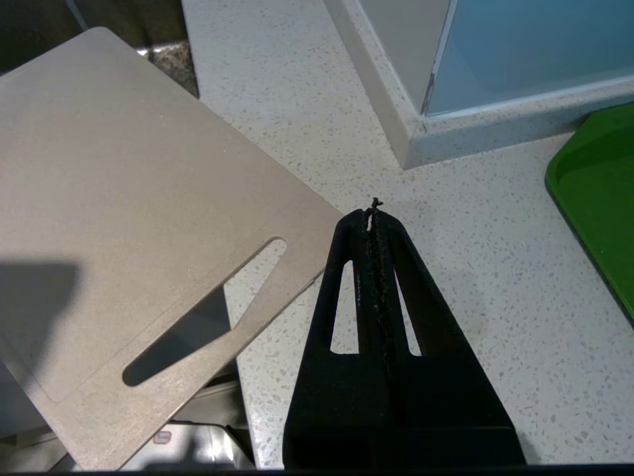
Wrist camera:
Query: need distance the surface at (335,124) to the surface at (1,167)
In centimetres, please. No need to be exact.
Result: ~29 centimetres
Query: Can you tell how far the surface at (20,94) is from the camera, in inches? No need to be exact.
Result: ~16 inches
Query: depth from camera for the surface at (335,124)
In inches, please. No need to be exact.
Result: ~15 inches
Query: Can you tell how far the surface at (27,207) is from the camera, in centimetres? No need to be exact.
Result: ~34 centimetres
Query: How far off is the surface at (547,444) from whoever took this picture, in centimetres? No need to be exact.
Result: ~26 centimetres
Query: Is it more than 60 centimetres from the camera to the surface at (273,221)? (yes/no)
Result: No
